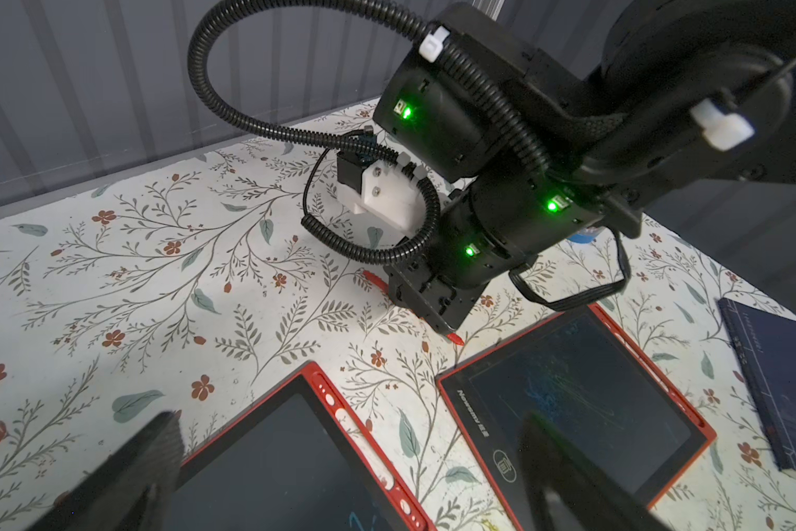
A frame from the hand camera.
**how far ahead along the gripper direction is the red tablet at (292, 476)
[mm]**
About 80 mm along the axis.

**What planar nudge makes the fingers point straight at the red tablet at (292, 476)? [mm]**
37 mm left and 161 mm down.

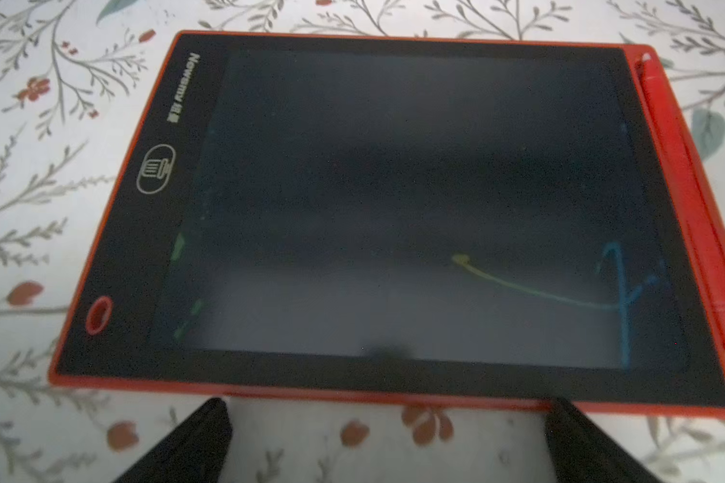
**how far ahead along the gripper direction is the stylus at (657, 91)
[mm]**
About 87 mm along the axis.

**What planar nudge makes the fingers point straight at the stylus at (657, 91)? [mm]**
117 mm right and 75 mm up.

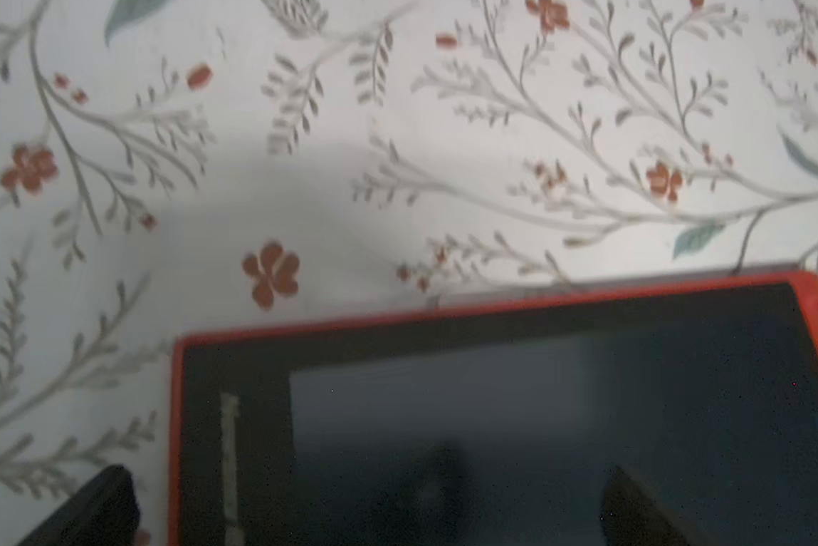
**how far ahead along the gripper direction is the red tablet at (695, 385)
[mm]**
About 50 mm along the axis.

